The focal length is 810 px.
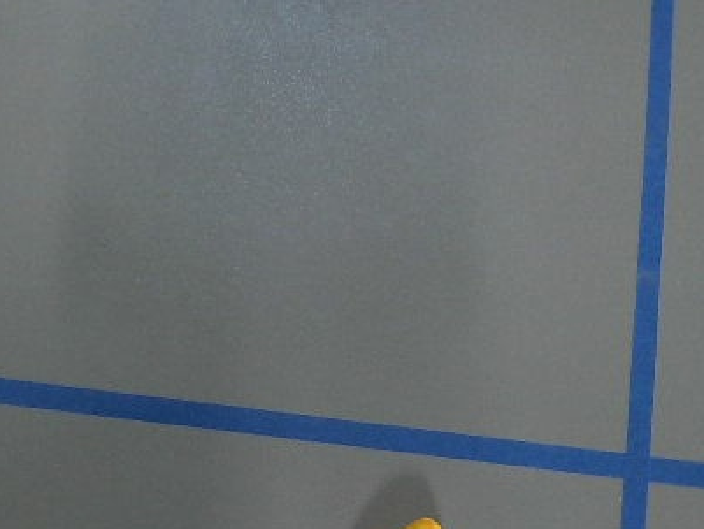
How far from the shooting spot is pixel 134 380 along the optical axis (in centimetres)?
31.6

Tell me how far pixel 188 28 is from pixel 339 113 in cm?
7.3

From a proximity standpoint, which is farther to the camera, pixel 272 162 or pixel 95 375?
pixel 272 162

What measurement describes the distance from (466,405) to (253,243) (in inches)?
4.27

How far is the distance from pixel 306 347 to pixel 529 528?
0.114 metres

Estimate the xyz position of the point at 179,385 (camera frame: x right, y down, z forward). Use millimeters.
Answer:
(-69, 48, 318)

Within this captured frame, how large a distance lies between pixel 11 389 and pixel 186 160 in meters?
0.116

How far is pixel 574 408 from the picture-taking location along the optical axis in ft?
1.117

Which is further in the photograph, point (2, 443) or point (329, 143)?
point (329, 143)

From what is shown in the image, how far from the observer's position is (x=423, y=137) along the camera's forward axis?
0.347 metres

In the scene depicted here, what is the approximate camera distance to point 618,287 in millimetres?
350

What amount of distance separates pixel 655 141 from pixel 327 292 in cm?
15.6

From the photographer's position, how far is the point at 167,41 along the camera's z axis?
0.337 metres

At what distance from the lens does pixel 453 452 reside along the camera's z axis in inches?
13.02

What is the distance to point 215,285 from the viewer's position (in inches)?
12.83

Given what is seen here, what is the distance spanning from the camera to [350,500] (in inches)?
12.69

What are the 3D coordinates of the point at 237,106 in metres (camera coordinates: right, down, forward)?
(-0.048, -0.066, 0.337)

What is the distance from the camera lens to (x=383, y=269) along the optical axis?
0.337m

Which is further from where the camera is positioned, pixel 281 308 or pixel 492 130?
pixel 492 130

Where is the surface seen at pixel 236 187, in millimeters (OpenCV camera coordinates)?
(-48, -32, 333)
